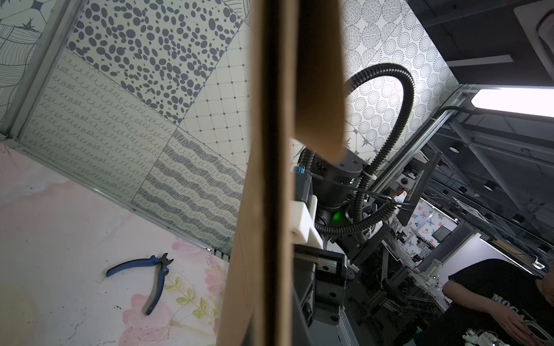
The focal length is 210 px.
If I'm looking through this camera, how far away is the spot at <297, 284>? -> The depth is 19.4 cm.
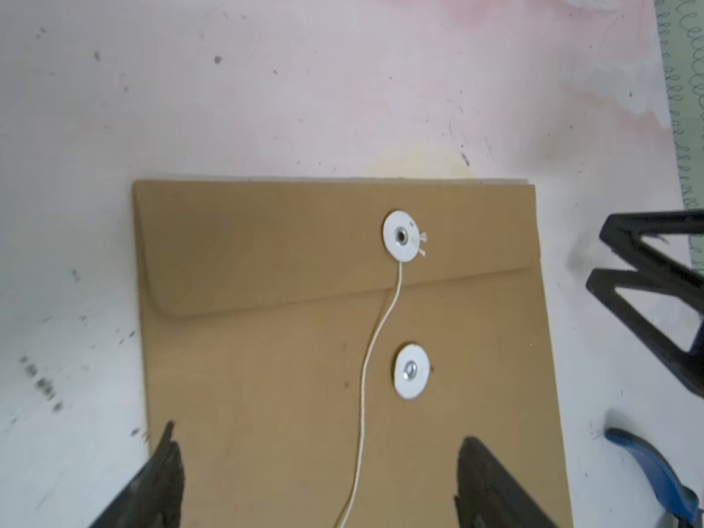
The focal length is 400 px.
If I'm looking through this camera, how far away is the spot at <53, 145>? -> The depth is 12.5 cm.
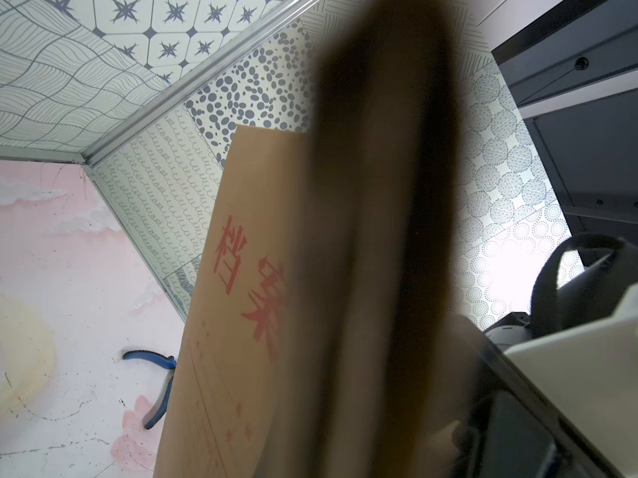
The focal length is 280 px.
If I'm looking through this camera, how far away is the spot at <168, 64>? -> The depth is 56.6 cm.
